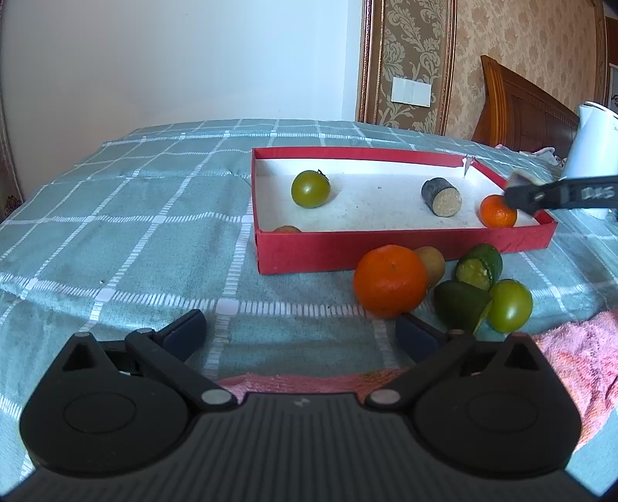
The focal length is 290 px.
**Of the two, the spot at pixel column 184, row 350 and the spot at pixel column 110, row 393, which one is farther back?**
The spot at pixel column 184, row 350

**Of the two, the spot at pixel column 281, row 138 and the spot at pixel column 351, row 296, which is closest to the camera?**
The spot at pixel column 351, row 296

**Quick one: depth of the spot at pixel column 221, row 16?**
62.6 cm

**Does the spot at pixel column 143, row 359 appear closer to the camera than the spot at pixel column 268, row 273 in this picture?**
Yes

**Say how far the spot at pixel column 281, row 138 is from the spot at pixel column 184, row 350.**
44.0 cm

